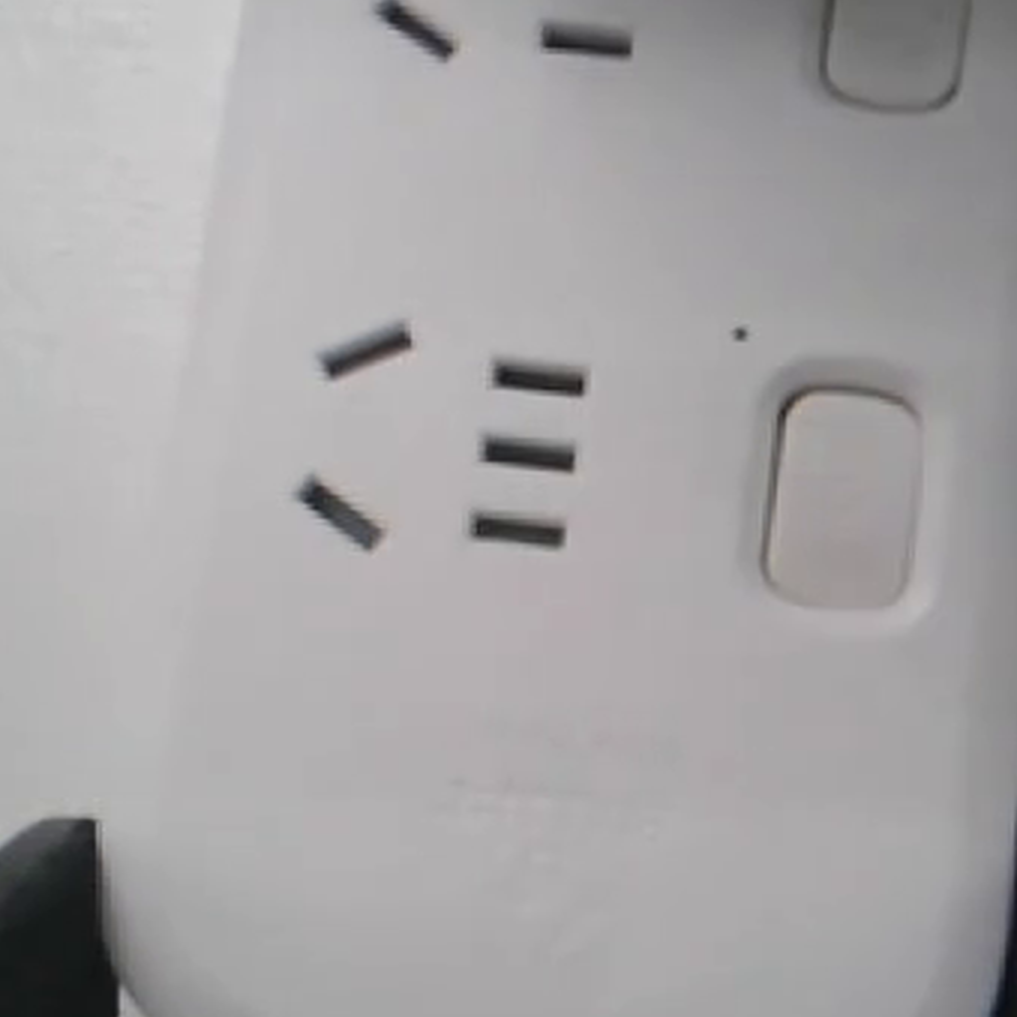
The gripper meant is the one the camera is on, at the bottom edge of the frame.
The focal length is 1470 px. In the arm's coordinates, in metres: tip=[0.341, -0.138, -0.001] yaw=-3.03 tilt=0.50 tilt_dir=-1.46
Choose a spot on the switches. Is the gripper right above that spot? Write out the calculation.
Switches: pixel (841, 499)
Going straight down, the gripper lands at: (558, 981)
Offset right in the image ~ 0.021 m
Offset up in the image ~ 0.037 m
Image right, in the arm's axes = (cos(yaw), sin(yaw)) = (cos(-3.03), sin(-3.03)) = (-0.994, -0.111)
Image up, in the arm's axes = (-sin(yaw), cos(yaw)) = (0.111, -0.994)
Move = offset right * image right + offset up * image up = 0.021 * (-0.994, -0.111) + 0.037 * (0.111, -0.994) = (-0.017, -0.039) m
Target = tip + move = (0.341, -0.138) + (-0.017, -0.039) = (0.324, -0.177) m
Length of the move = sqrt((-0.017)**2 + (-0.039)**2) = 0.043 m
Lined up (within 0.02 m)? 0.043 >= 0.02, so no
